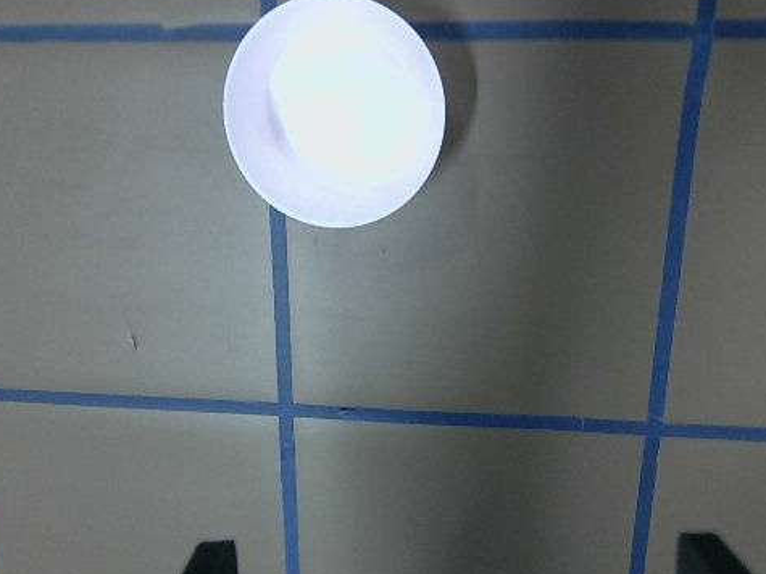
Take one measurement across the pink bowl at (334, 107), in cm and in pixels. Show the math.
Real span ~ 12.2 cm
Edges: (223, 110), (445, 110)
Apparent span = 445 - 223 = 222 px
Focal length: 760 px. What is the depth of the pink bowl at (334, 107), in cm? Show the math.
Depth = focal length * real span / apparent span = 760 * 12.2 / 222 = 41.8 cm
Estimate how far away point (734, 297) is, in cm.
46.3
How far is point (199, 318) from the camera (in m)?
0.507
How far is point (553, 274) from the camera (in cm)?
47.0
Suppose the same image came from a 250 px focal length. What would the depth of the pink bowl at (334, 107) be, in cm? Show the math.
Depth = focal length * real span / apparent span = 250 * 12.2 / 222 = 13.7 cm
